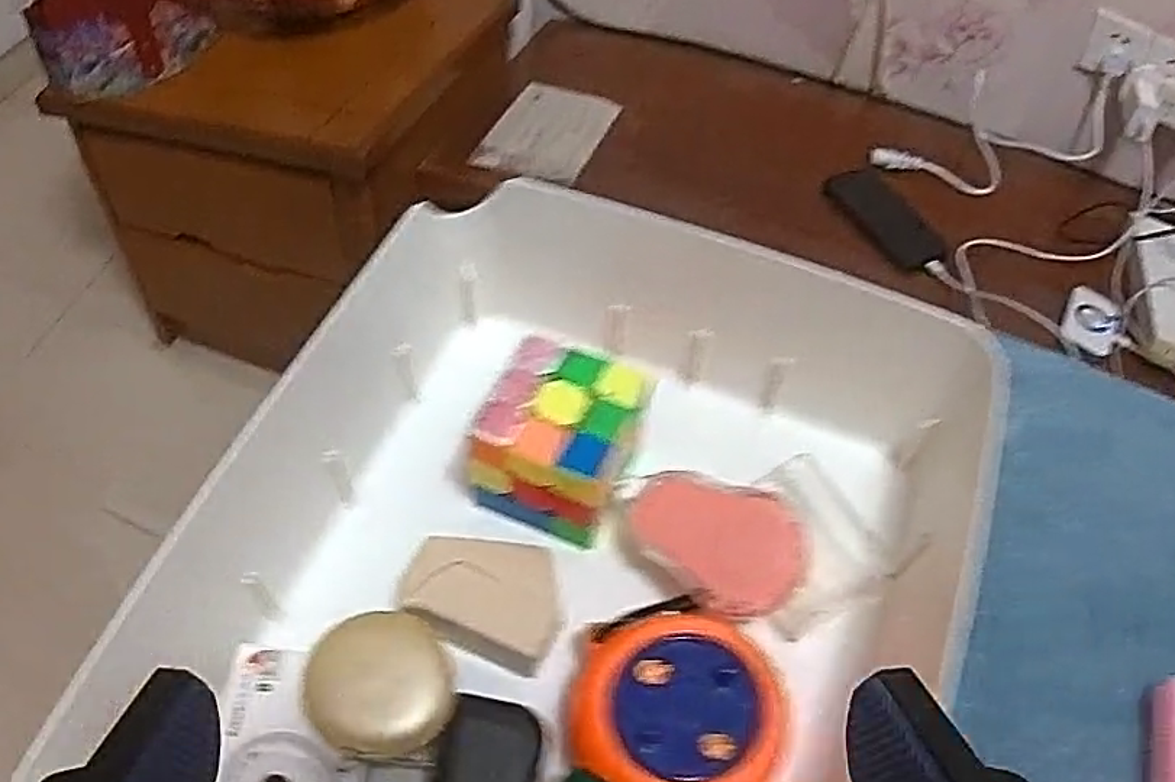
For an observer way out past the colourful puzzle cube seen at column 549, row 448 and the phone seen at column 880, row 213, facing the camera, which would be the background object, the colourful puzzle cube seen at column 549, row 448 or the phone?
The colourful puzzle cube
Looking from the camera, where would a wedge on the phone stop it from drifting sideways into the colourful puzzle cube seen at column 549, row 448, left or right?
Left
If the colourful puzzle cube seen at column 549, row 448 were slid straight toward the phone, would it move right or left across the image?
Right
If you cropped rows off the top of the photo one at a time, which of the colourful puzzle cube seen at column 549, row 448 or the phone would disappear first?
The phone
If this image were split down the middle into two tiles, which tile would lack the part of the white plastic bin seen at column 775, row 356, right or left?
Left
